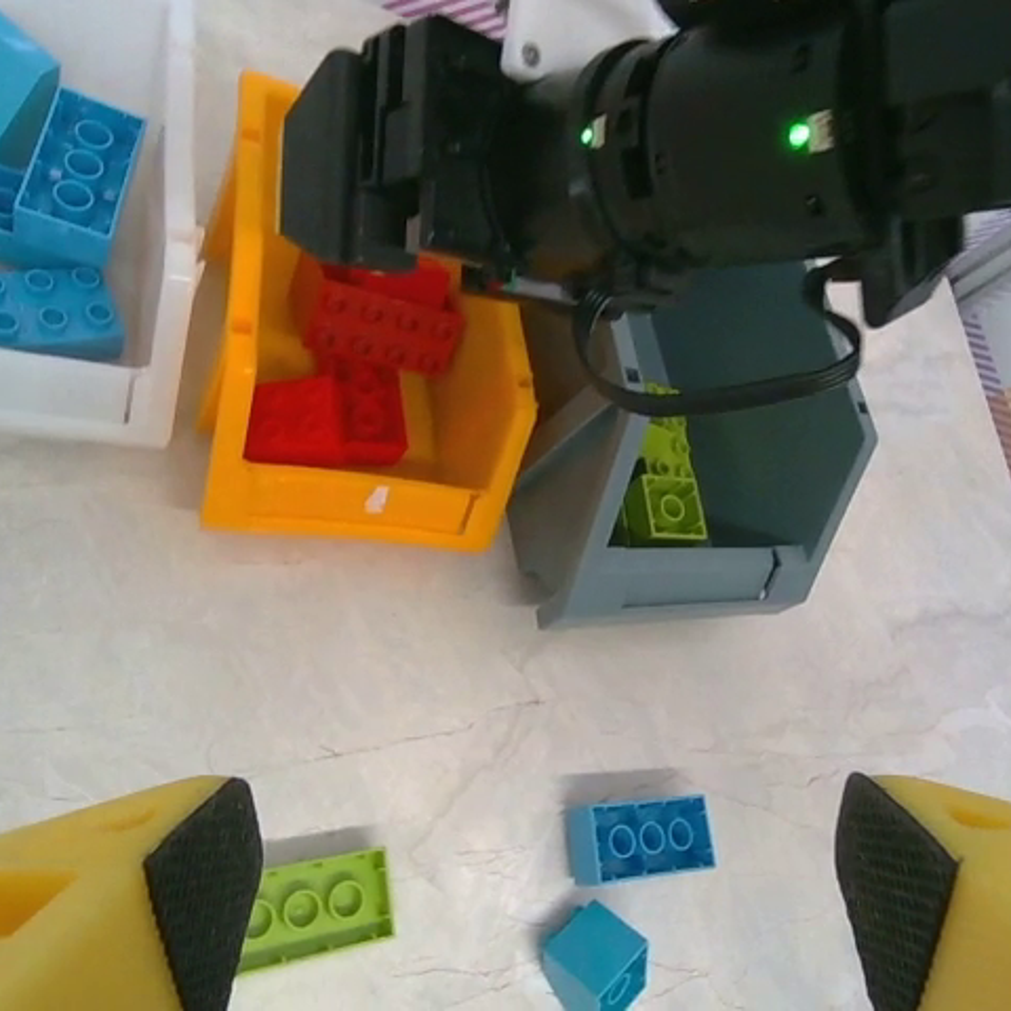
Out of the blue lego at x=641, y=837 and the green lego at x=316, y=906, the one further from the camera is the blue lego.
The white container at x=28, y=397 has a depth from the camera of twenty-eight centimetres.
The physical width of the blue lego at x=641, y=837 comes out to three centimetres.
